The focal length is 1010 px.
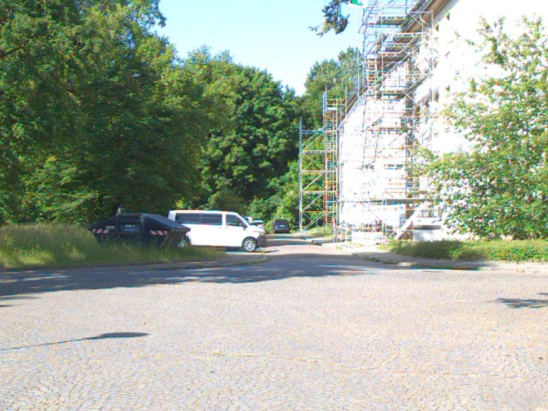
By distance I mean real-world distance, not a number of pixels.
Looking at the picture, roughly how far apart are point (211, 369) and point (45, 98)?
47.0m

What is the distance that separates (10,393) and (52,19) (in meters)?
44.7

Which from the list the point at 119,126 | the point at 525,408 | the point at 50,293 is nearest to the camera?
the point at 525,408

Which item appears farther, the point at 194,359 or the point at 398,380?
the point at 194,359

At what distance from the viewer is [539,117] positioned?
125 ft

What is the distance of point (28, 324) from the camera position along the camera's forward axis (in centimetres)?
1435

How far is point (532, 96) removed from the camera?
37857mm

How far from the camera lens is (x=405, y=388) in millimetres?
8913

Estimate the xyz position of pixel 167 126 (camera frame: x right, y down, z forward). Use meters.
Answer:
(-7.15, -5.12, 68.29)

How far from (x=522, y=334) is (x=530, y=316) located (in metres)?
2.74

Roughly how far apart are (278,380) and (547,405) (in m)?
2.42

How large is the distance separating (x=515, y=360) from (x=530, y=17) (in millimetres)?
32107

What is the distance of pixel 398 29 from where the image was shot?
207 ft

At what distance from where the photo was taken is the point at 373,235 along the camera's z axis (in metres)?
55.1

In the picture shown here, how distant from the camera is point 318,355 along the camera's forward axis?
10945 millimetres

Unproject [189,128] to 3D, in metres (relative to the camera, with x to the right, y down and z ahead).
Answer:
(-6.63, -5.79, 79.79)

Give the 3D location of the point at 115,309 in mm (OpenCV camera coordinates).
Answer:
(-2610, 1635, 16566)

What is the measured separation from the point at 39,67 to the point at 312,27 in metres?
37.4

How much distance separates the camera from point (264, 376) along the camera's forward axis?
9.44 m

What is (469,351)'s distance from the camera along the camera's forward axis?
11529 mm

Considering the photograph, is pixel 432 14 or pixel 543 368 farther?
pixel 432 14

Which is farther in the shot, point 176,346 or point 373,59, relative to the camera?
point 373,59

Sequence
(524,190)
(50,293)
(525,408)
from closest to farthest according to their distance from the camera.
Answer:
(525,408)
(50,293)
(524,190)
